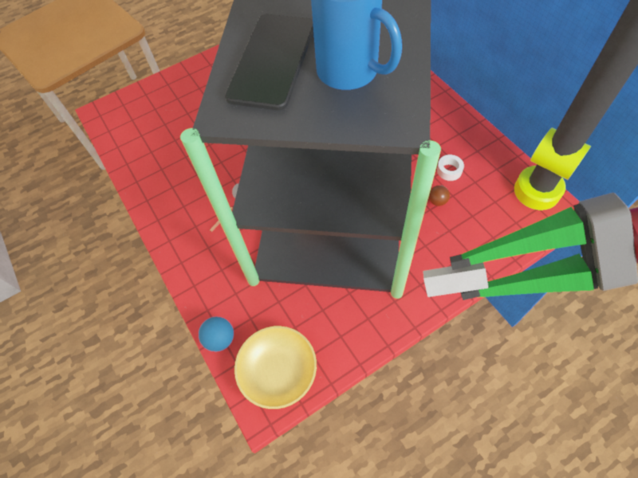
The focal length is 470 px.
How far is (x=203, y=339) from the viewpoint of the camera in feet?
2.46

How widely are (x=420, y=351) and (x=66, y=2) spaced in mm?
1850

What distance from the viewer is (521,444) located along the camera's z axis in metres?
1.40

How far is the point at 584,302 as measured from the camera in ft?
5.23

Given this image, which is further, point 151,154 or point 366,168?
point 151,154

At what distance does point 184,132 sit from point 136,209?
481 mm

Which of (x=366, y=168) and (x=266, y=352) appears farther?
(x=266, y=352)

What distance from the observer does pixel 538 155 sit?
79.4 centimetres

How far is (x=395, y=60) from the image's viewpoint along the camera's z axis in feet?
1.55

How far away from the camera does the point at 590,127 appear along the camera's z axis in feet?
2.34

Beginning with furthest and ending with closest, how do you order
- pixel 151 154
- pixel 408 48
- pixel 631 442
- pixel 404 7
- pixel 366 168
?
pixel 631 442
pixel 151 154
pixel 366 168
pixel 404 7
pixel 408 48

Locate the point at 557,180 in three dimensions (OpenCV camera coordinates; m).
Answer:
(0.422, -0.104, 0.831)

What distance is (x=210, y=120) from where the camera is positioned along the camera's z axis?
0.52 meters

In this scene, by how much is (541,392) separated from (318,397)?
1027 mm

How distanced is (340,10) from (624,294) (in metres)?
1.59

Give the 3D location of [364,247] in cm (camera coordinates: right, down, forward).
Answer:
(8.2, 1.5, 85.4)

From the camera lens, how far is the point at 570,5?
80.8 cm
